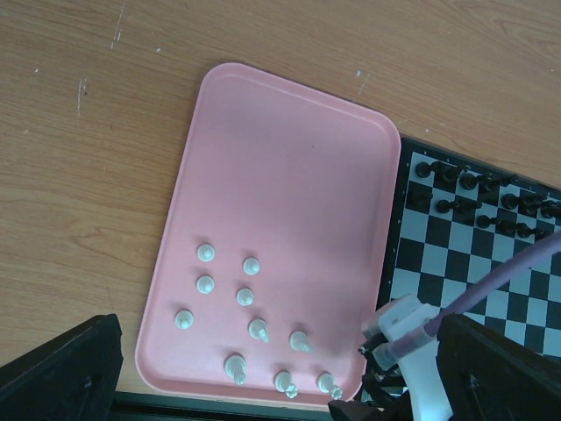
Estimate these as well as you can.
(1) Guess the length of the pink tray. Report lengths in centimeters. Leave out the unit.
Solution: 30.8
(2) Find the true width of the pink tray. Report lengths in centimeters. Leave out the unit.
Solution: 21.9
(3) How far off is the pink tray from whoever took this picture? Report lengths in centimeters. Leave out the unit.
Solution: 34.7
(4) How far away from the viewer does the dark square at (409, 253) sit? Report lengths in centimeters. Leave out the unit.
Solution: 36.5
